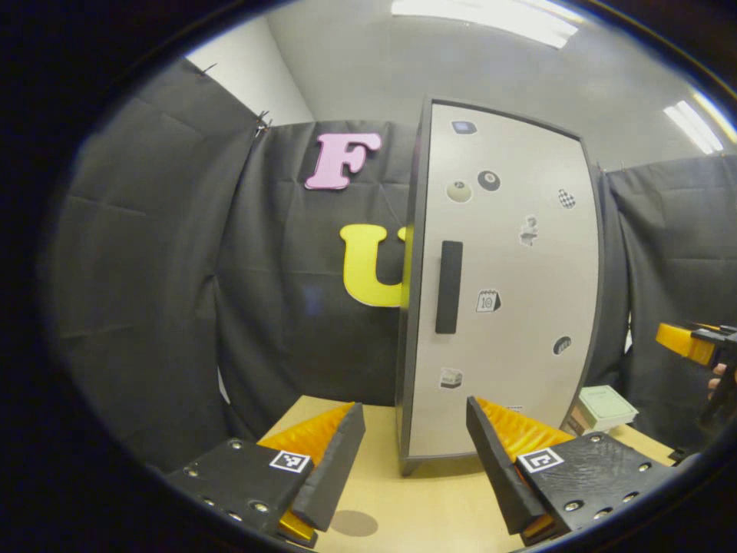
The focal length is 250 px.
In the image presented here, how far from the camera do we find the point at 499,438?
8.0cm

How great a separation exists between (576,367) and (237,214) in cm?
122.7

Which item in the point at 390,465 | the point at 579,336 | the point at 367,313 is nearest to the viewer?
the point at 579,336

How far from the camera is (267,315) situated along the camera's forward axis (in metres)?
0.865

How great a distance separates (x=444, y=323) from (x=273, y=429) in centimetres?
69.2

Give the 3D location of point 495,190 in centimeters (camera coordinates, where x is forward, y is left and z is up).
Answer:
(35.1, -20.9, 17.0)

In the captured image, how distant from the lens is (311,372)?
86.1 centimetres

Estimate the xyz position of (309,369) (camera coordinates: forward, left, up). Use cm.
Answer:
(86.1, 24.1, -39.8)

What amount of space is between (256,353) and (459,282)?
85.0 cm

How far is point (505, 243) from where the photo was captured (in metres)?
0.347

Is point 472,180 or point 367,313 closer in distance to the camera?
point 472,180

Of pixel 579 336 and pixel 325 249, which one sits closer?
pixel 579 336

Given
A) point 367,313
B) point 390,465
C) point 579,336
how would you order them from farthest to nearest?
1. point 367,313
2. point 390,465
3. point 579,336

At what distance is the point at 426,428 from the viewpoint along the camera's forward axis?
1.181 ft

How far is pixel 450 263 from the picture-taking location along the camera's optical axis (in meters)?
0.339

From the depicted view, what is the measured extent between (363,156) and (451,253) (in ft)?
2.616

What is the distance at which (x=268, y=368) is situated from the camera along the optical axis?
85.8 centimetres

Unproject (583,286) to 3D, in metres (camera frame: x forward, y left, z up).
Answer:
(0.331, -0.400, -0.019)

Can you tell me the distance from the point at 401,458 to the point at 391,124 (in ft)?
4.391

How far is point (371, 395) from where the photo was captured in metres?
0.845

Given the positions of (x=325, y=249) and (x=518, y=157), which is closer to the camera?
(x=518, y=157)

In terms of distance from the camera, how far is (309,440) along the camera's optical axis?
9.5cm

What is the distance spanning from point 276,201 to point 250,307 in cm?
47.7
